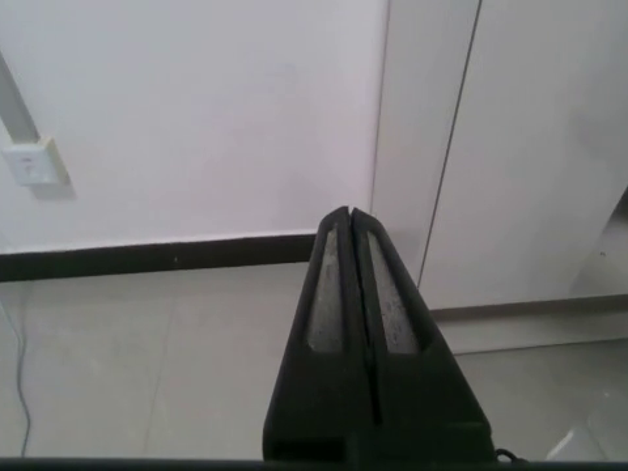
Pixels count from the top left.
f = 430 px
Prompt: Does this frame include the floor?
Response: yep

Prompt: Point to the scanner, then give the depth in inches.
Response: This photo doesn't show any scanner.

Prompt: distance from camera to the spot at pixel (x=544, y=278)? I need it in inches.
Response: 27.0in

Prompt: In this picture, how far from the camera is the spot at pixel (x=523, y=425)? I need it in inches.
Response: 28.7in

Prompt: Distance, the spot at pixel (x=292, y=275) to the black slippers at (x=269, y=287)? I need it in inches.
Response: I can't tell, because I don't see any black slippers.

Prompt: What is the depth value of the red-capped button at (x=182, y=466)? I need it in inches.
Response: I can't find the red-capped button in this picture.

